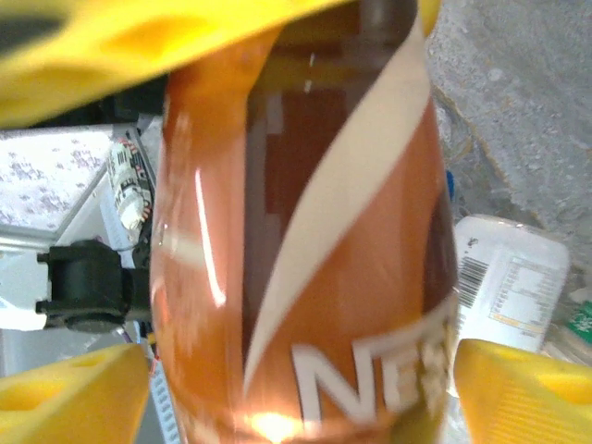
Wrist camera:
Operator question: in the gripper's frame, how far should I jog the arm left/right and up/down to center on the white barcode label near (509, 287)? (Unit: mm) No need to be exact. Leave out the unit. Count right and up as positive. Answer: 114, -43
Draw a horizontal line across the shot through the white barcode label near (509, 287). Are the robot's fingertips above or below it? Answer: below
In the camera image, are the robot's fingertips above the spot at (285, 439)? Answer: yes
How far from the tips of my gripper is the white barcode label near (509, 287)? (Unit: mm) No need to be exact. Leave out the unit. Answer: 152
